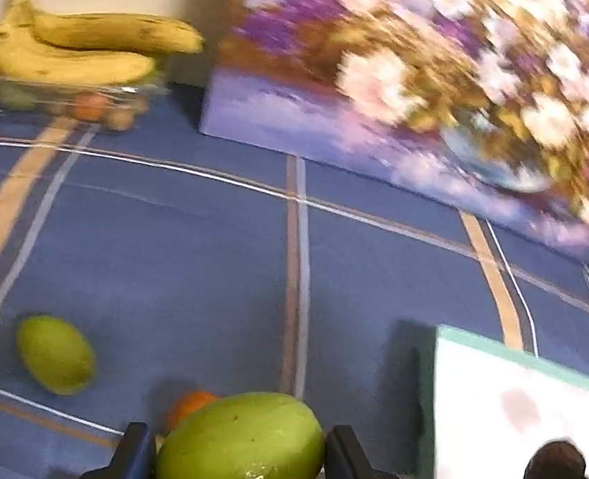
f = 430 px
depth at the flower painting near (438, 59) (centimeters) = 37.3
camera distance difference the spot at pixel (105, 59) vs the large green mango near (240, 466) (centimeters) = 24.9
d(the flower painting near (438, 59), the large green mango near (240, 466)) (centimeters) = 39.6
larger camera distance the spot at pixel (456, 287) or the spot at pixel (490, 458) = spot at pixel (456, 287)
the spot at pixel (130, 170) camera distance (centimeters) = 33.8
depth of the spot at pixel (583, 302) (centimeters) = 45.6
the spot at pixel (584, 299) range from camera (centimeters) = 46.2
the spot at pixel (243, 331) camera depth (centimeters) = 27.0
